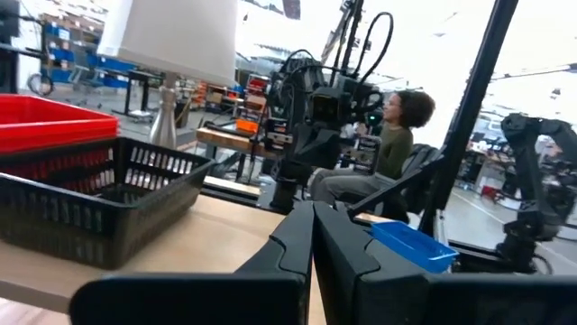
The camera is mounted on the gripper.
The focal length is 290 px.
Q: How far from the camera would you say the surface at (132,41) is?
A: About 0.461m from the camera.
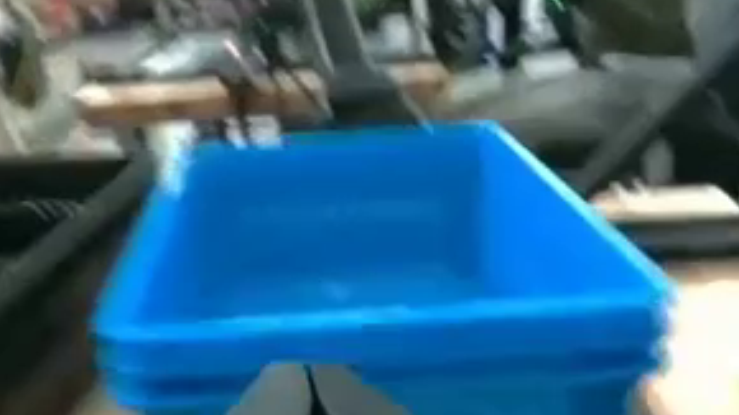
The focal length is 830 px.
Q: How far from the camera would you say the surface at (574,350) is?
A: About 0.165m from the camera.
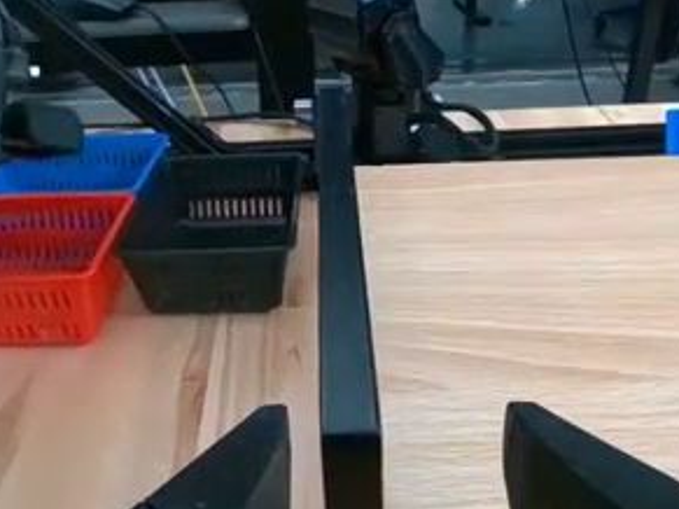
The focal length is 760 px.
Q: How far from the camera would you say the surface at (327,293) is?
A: About 0.175m from the camera.
